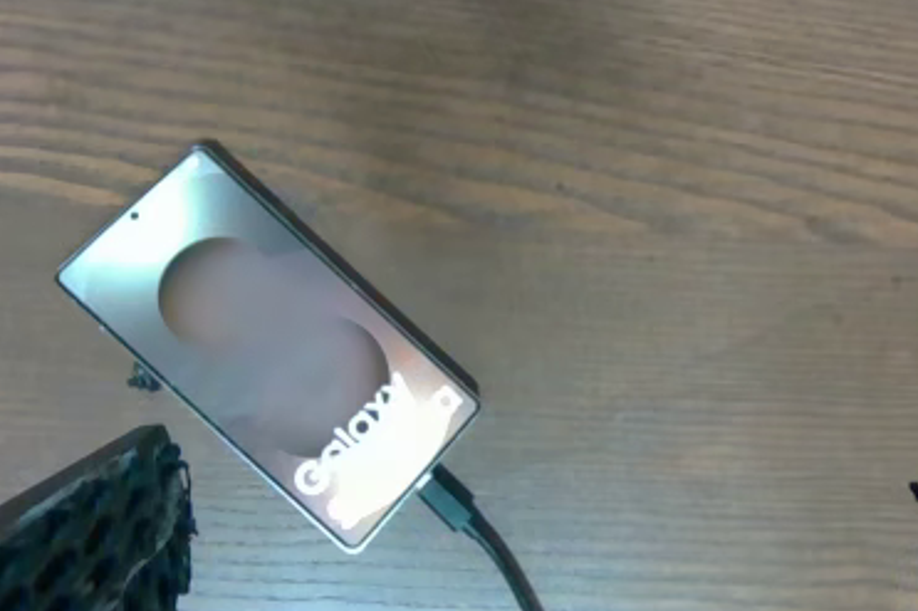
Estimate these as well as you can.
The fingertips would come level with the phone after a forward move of 19.5 cm.
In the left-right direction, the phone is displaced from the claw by 12.8 cm to the left.
